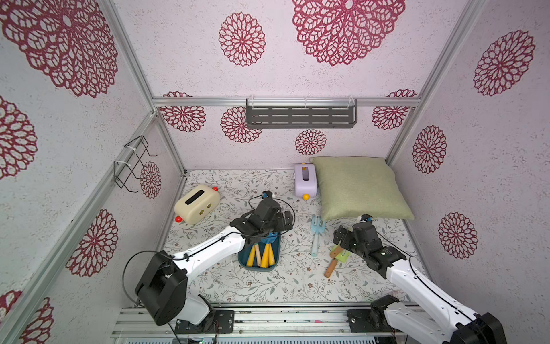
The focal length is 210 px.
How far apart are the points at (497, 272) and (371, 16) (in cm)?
92.4
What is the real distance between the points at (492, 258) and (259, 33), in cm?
107.9
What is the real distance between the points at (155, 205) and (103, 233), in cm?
31.3
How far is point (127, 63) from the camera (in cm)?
80.8
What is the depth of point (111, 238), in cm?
74.3
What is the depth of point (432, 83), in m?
0.876
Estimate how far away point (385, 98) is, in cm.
95.7
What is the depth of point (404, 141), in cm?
109.6
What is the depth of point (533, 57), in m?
0.559
